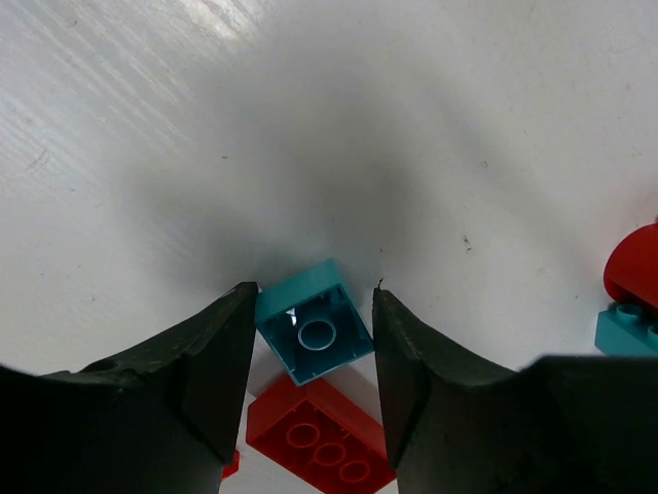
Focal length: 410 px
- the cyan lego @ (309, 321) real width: 3.2 centimetres
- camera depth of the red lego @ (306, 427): 15.9 centimetres
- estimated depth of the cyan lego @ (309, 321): 13.4 centimetres
